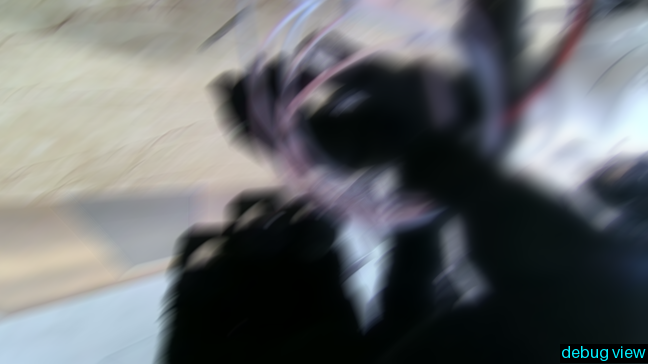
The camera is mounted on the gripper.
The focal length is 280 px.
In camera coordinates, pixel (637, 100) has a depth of 7 inches.
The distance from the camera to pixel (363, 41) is 14 inches.
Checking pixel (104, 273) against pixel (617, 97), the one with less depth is pixel (617, 97).
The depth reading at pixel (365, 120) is 7 inches.
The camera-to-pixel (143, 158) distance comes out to 14 inches.
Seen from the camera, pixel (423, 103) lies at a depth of 6 inches.
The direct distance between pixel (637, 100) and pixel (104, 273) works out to 23 inches.
